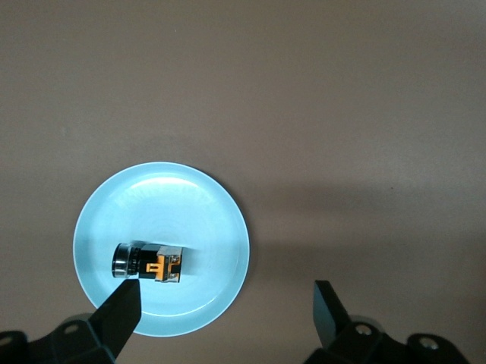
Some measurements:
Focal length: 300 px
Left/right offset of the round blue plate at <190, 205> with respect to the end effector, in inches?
1.9 inches to the left.
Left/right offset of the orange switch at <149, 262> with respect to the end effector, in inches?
3.3 inches to the left.
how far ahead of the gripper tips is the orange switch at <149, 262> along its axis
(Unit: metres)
~0.124 metres.
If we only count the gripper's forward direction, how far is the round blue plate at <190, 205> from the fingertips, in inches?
~6.3 inches.
